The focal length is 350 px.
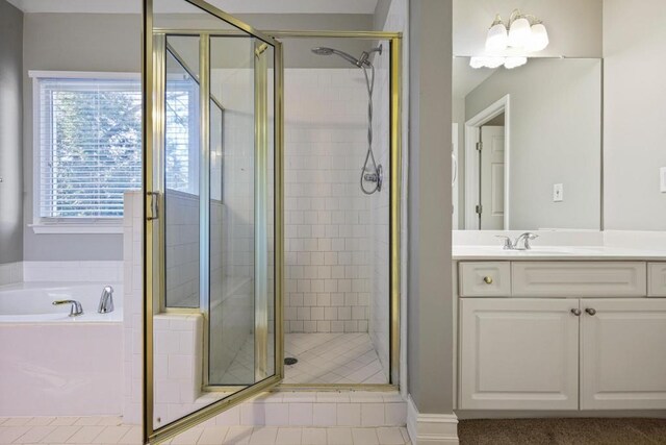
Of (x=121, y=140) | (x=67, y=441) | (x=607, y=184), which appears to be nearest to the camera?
(x=67, y=441)

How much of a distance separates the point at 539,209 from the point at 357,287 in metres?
1.40

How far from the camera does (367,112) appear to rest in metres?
2.75

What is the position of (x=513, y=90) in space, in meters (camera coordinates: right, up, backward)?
(1.13, 0.83, -2.20)

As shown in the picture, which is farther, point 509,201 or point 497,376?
point 509,201

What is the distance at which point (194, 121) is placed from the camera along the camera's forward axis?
1.57m

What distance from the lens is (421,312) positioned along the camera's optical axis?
1.55 meters

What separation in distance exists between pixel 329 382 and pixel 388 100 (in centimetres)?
154

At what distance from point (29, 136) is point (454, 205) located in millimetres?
3131

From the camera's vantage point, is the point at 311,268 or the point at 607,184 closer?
the point at 607,184

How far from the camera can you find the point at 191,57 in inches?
62.9

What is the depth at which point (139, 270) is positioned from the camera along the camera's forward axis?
1689 mm

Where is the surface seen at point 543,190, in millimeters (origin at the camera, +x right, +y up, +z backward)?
(1328, 203, -2211)

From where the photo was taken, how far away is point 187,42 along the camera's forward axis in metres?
1.58

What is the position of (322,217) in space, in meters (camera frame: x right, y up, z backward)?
(-0.09, 0.04, -2.82)

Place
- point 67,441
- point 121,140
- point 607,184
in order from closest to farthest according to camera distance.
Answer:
point 67,441
point 607,184
point 121,140

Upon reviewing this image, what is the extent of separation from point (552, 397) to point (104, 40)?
3.72 metres

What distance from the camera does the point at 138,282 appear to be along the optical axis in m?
1.69

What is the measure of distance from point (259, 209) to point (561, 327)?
1.56 metres

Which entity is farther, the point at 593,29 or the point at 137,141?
the point at 137,141

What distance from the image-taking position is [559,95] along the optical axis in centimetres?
222

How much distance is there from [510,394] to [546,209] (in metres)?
1.17

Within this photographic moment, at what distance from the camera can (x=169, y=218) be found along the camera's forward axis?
150cm
